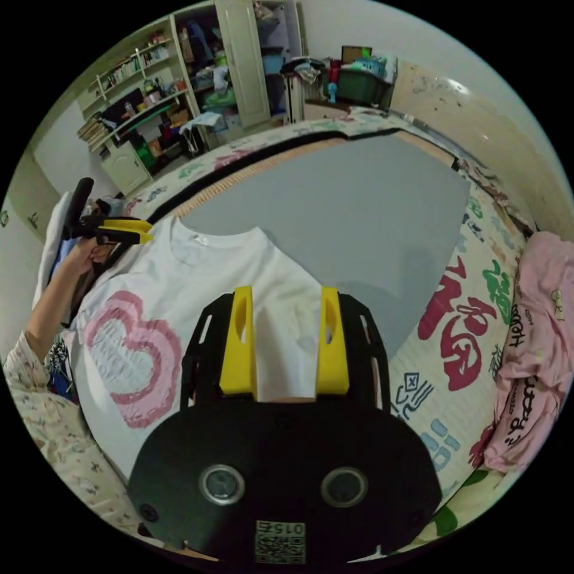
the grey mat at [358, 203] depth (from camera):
423 mm
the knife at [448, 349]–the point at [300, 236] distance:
not in view
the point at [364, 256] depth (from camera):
346 mm
